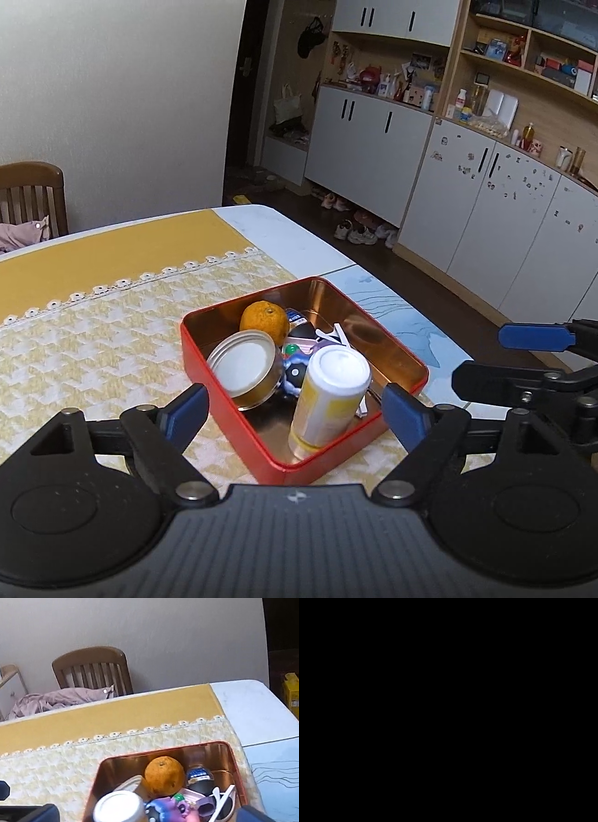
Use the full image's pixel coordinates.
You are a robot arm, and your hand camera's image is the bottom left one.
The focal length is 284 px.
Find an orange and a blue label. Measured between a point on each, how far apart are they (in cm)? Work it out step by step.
Orange: at (163, 775), depth ≈ 35.9 cm
Blue label: at (198, 775), depth ≈ 38.5 cm
Offset in the image plane ≈ 5.0 cm
Depth offset = 38.5 − 35.9 = 2.6 cm
Total distance = √(offset in the image plane² + depth offset²) = √(5.0² + 2.6²) = 5.6 cm
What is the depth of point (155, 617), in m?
1.238
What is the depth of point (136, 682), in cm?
142.0
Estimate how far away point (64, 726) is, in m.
0.668
